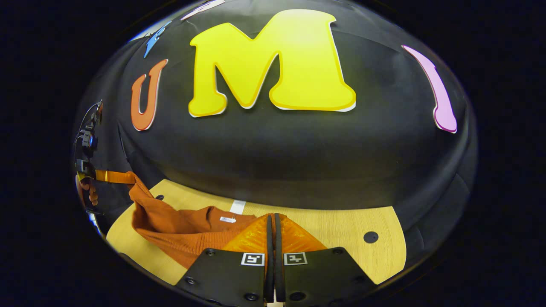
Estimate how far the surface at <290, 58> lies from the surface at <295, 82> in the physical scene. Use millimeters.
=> 54
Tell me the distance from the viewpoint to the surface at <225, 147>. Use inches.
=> 11.7
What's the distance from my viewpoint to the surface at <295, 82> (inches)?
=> 7.8
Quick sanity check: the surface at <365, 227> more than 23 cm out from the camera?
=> yes
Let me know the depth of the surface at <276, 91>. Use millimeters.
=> 212
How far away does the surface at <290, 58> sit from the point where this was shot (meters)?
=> 0.175
